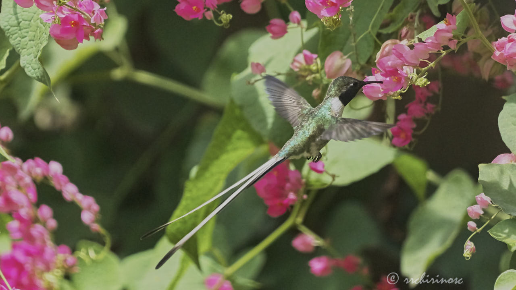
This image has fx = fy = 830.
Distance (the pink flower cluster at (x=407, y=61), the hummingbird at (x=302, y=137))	0.065 meters.
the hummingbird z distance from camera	0.399 meters.
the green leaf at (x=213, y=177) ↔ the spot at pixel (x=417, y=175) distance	0.151 meters.
